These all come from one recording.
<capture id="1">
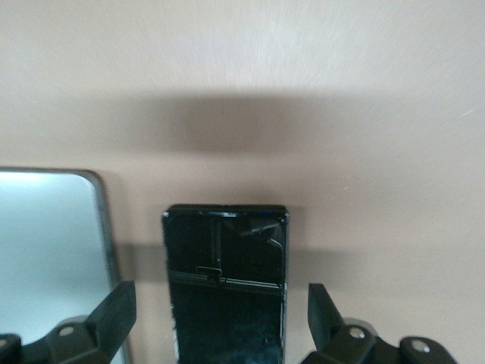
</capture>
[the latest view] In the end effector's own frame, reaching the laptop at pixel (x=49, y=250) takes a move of 10.6 centimetres to the left, 1.8 centimetres up and 1.3 centimetres forward.
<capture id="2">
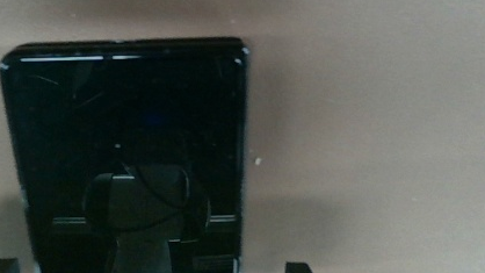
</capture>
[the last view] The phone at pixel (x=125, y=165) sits 5.1 centimetres from the gripper's fingertips.
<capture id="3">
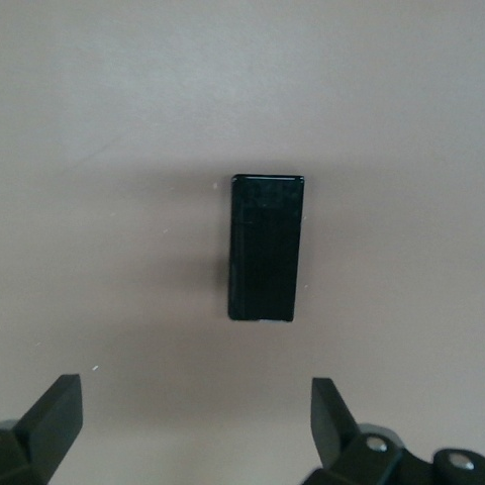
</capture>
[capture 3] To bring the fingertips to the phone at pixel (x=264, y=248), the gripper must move 5.2 centimetres to the right, 2.8 centimetres up and 23.8 centimetres forward.
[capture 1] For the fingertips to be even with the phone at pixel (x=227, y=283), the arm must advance 0.7 centimetres.
